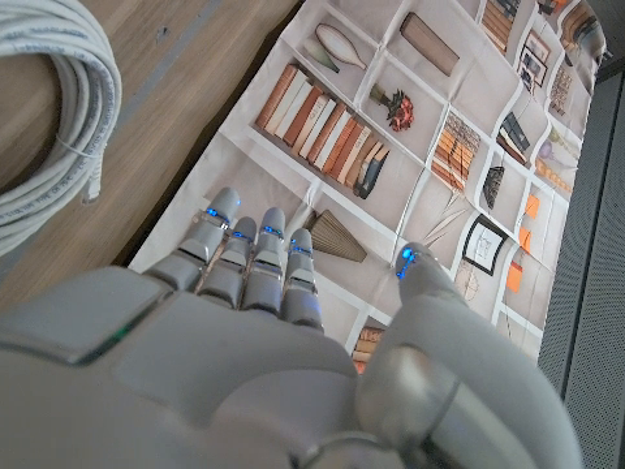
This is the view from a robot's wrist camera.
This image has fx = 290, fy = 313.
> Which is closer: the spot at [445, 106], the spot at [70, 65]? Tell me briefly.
Closer: the spot at [70, 65]
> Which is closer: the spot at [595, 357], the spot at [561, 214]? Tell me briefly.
Closer: the spot at [561, 214]
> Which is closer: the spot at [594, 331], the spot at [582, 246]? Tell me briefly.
Closer: the spot at [594, 331]
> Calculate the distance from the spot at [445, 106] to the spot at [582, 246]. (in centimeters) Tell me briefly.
Just about 111.3 centimetres.
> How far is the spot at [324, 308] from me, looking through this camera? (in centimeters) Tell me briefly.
Looks like 53.6 centimetres.
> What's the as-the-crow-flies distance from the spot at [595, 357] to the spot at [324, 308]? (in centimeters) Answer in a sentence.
It's about 116.7 centimetres.
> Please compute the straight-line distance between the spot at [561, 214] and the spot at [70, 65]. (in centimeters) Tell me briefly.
Somewhere around 101.6 centimetres.
